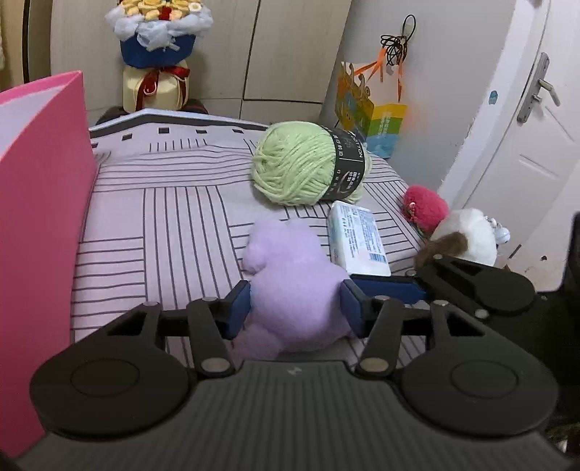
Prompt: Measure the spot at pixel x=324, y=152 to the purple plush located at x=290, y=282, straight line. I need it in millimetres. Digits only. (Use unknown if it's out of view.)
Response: 120

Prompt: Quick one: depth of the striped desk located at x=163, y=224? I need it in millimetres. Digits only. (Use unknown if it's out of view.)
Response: 207

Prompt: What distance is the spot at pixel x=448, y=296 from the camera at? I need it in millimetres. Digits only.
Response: 134

